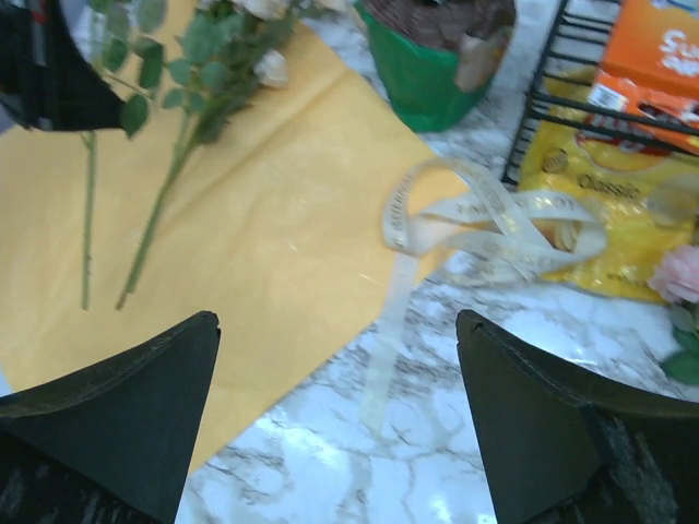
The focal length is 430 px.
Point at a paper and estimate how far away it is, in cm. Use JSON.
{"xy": [268, 242], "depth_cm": 48.3}
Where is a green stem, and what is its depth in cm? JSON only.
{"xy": [182, 146], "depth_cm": 53.0}
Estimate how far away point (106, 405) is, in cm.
8.2
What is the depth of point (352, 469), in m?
0.42
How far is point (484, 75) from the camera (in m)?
0.40
